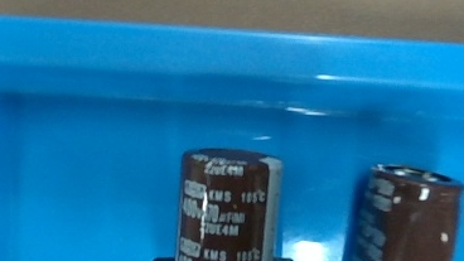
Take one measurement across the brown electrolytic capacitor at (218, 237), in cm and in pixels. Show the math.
Physical size ≈ 2.8 cm
Edge pixels: (179, 234), (275, 242)
Size in the image = √((275 - 179)² + (242 - 234)²) = 96 px
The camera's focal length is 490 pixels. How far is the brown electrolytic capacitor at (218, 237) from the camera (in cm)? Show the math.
Depth = focal length × physical size / size in the image = 490 × 2.8 / 96 = 14.3 cm
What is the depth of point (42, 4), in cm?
17.1
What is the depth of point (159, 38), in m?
0.140
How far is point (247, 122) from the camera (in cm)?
17.1
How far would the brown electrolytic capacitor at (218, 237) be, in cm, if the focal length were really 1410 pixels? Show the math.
Depth = focal length × physical size / size in the image = 1410 × 2.8 / 96 = 41.1 cm
